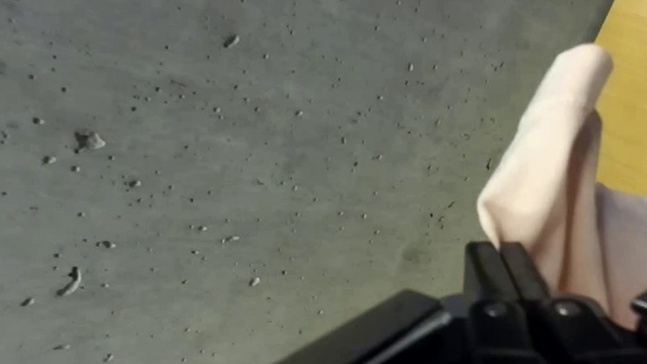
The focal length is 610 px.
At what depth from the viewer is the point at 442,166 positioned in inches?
19.70

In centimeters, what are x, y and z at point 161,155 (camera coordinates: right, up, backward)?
(-9.0, 1.4, -35.9)

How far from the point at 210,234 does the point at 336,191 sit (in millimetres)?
97

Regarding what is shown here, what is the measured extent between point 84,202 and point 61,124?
46mm

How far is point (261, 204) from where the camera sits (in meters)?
0.414

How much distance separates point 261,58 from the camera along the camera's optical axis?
368 mm

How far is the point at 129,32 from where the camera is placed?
32.1 centimetres

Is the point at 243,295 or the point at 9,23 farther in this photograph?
the point at 243,295

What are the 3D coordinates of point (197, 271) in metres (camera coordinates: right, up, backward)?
(-0.081, -0.059, -0.408)

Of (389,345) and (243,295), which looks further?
(243,295)

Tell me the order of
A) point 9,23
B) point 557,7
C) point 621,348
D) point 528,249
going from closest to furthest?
point 621,348 < point 528,249 < point 9,23 < point 557,7

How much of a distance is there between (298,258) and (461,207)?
0.169 m

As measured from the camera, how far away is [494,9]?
0.454m

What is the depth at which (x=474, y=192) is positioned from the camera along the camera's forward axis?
21.33 inches

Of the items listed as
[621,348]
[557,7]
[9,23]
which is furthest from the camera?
[557,7]

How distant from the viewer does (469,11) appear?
1.447 ft

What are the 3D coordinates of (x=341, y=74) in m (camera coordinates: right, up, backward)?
(0.012, 0.069, -0.404)

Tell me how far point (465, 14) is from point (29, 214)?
1.005 ft

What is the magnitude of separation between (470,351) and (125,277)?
12.29 inches

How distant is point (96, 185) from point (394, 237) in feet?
0.801

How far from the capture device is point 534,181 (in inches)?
6.63

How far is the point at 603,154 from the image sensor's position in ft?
1.721

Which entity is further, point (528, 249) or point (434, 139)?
point (434, 139)
